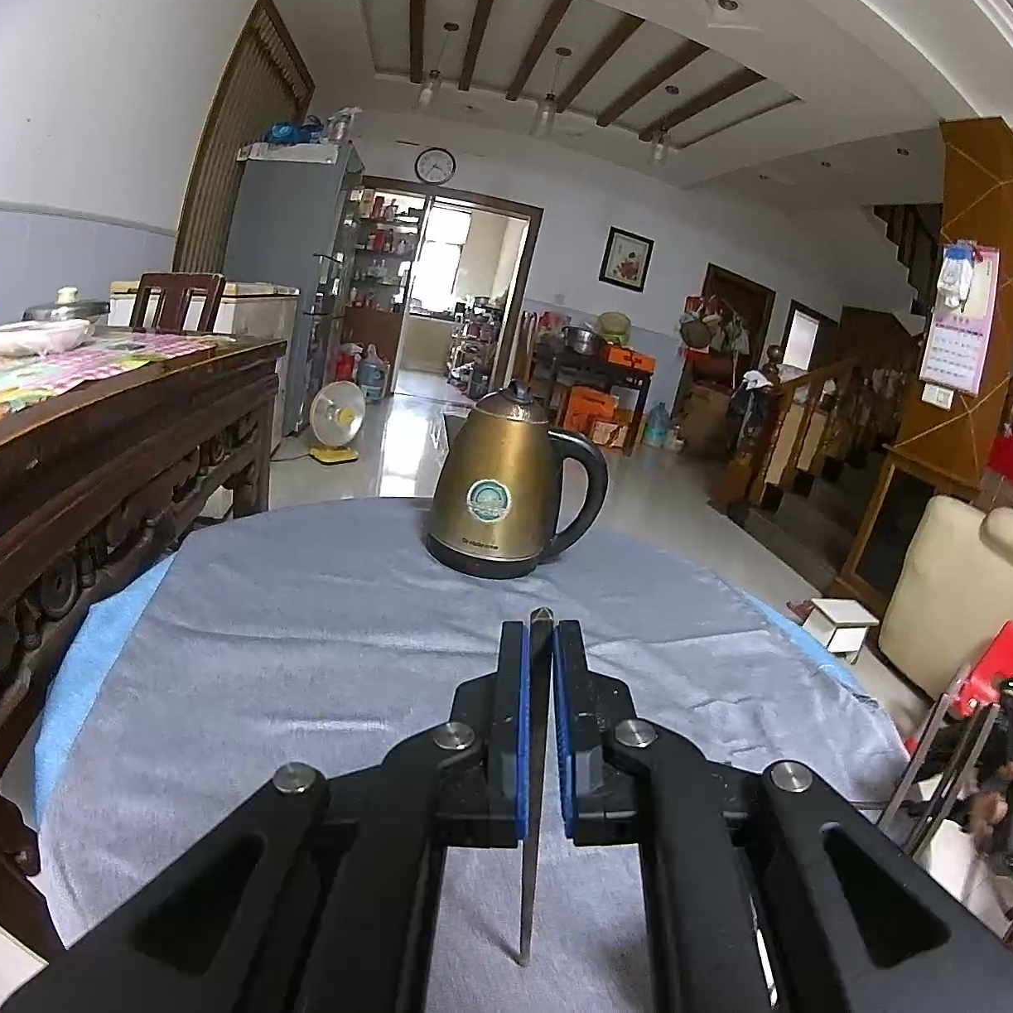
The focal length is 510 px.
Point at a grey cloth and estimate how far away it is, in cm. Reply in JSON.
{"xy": [333, 649], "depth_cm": 41.5}
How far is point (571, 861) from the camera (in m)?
0.271
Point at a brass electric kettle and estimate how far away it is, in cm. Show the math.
Location: (511, 488)
Edges: (449, 566), (560, 429)
Size in pixels = sqrt((560 - 449)^2 + (566 - 429)^2) = 176 px
Real size ≈ 21.3 cm
Distance from the camera = focal length * real size / size in pixels = 510 * 21.3 / 176 = 61.7 cm
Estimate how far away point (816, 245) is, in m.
4.457
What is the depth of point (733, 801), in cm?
6.5
